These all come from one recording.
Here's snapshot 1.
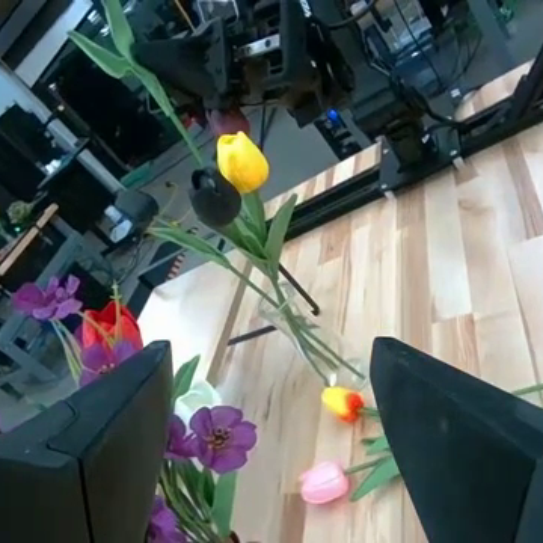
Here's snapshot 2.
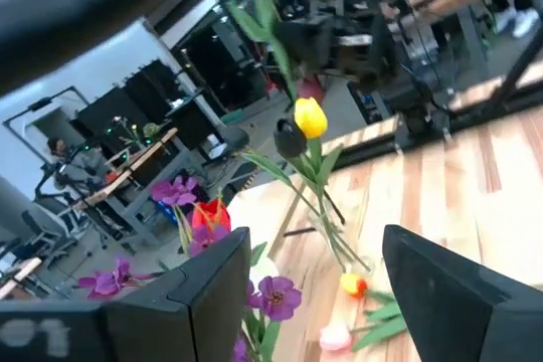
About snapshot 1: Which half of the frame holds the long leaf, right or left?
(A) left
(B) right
(A) left
